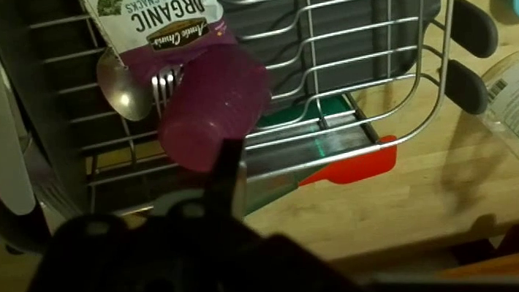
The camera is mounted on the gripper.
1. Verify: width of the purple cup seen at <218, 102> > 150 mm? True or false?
false
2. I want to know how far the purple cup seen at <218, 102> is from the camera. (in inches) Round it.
15 in
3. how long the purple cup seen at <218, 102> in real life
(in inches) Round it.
4 in
